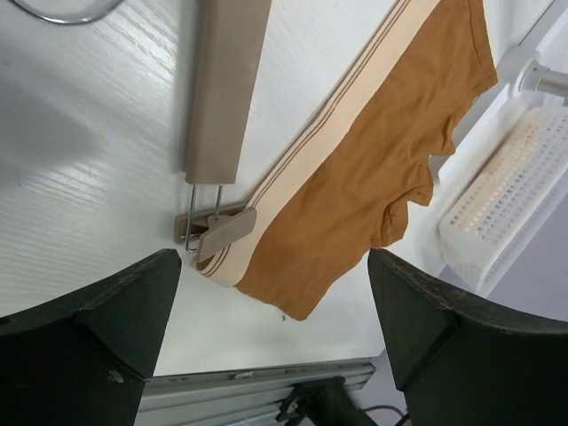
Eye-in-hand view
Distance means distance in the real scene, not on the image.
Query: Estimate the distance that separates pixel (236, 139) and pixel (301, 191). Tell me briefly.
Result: Pixel (236, 139) and pixel (301, 191) are 9.8 centimeters apart.
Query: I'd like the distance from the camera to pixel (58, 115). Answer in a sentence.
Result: Relative to the camera, pixel (58, 115) sits at a depth of 14.4 centimeters.
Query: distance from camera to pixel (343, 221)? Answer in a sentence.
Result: Relative to the camera, pixel (343, 221) sits at a depth of 34.9 centimeters.
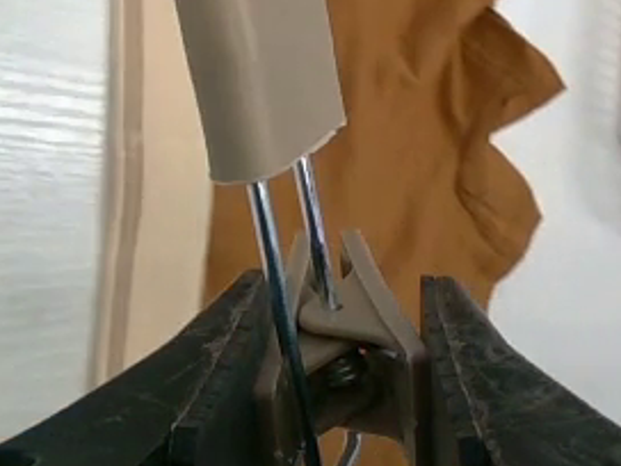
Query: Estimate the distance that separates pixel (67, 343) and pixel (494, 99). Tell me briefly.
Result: Pixel (67, 343) and pixel (494, 99) are 21.6 centimeters apart.
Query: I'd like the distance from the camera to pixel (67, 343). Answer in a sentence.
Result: Relative to the camera, pixel (67, 343) sits at a depth of 26.6 centimeters.
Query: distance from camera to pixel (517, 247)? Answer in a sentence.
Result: Relative to the camera, pixel (517, 247) sits at a depth of 42.5 centimeters.
